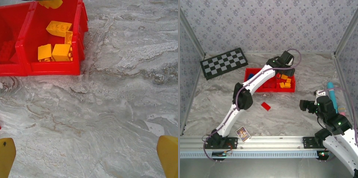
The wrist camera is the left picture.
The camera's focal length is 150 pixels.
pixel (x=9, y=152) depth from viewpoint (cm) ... 9
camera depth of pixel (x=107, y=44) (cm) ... 34
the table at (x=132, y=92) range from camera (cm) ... 28
